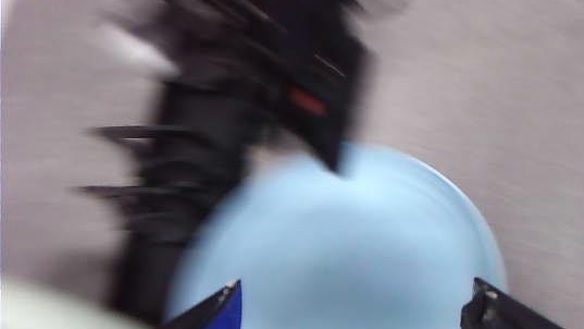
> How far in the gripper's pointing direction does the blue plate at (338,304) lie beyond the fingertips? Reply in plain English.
Looking down the gripper's axis, the fingertips are behind the blue plate at (338,304) by 16.8 cm.
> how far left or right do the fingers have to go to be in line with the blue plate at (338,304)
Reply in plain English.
The lateral move that lines the hand up with the blue plate at (338,304) is 1.2 cm to the left.
